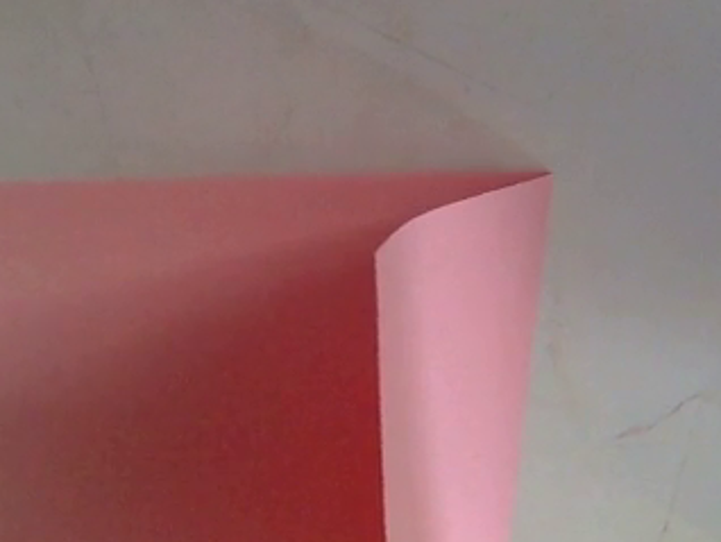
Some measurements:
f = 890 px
[request] depth from camera for the surface at <409, 386>
[inches]
[reply] 5.4
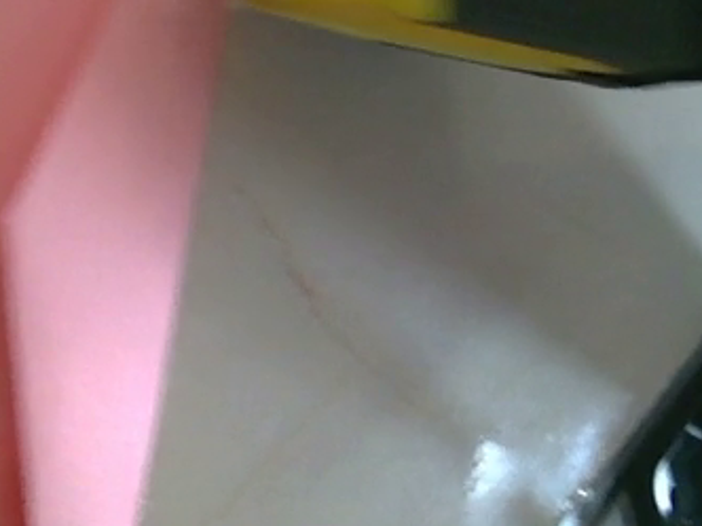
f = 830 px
[request] depth from camera for the surface at <30, 214>
[inches]
[reply] 5.7
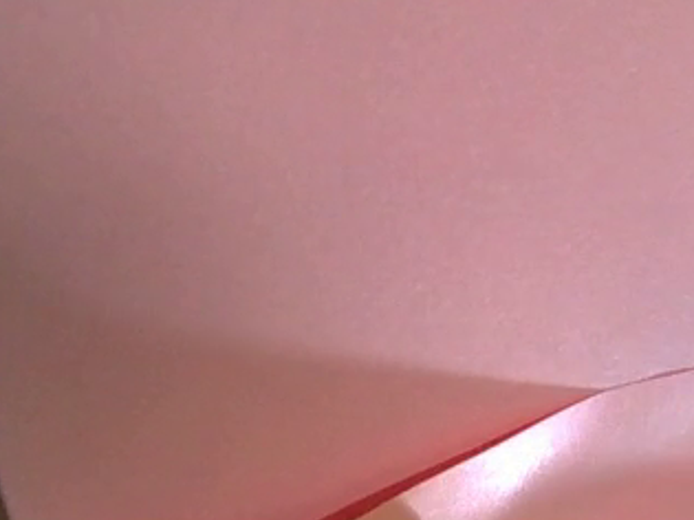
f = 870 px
[request] depth from camera for the surface at <525, 474>
[inches]
[reply] 3.7
